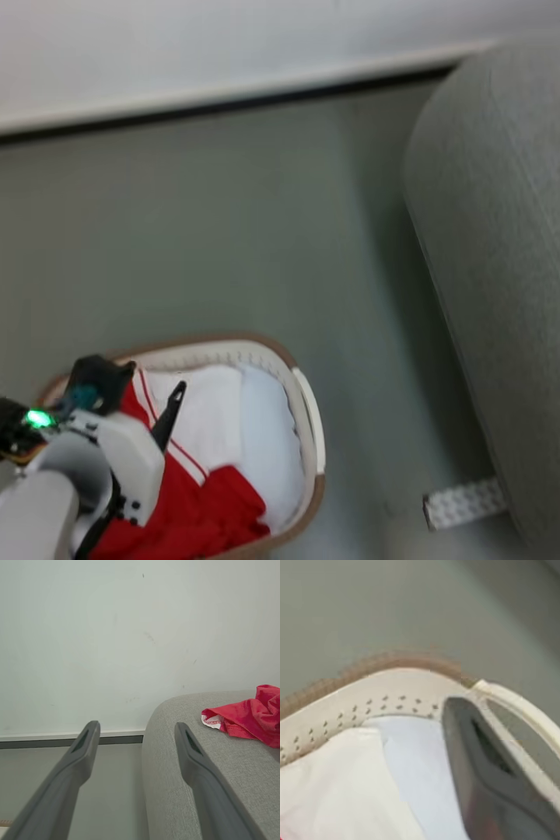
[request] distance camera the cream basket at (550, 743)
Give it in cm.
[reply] 30.5 centimetres
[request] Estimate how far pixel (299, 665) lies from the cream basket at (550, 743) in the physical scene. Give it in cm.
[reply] 27.1 centimetres
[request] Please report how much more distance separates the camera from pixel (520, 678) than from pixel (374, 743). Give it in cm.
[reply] 13.7 centimetres
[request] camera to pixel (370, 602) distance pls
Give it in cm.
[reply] 52.2 centimetres
